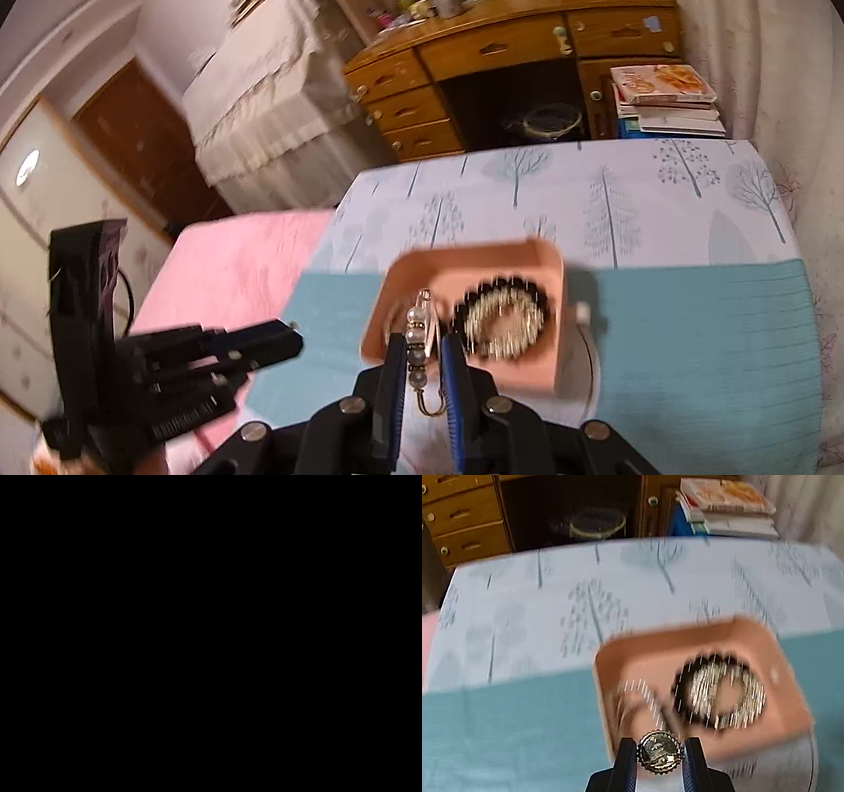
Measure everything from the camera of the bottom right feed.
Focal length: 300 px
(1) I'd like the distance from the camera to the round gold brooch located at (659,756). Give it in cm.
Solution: 13.0 cm
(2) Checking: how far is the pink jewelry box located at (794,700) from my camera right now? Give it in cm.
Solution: 26.1 cm
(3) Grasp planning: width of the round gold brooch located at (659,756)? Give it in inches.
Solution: 0.8 in
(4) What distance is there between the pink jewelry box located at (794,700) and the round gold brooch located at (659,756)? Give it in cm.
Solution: 18.5 cm
